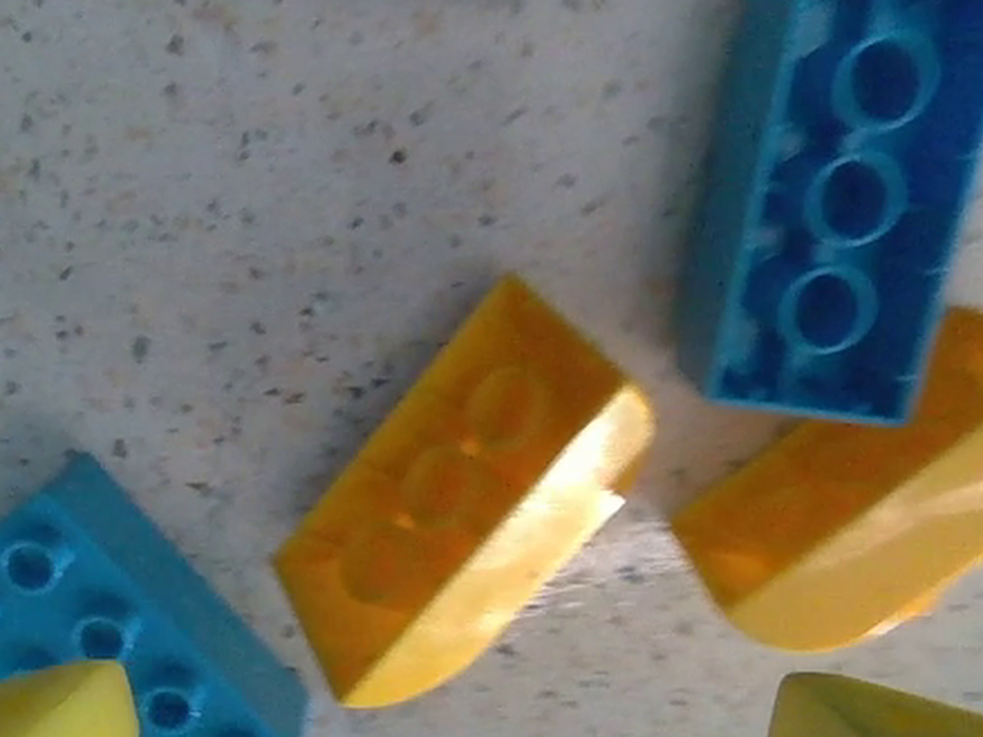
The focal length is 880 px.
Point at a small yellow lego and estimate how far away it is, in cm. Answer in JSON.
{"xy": [495, 469], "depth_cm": 12.6}
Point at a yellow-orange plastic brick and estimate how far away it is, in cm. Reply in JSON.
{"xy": [834, 540], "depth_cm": 12.6}
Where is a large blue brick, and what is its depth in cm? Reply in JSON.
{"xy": [72, 576], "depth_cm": 13.8}
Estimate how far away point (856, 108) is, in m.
0.121
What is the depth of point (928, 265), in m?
0.124
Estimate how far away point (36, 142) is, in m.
0.138
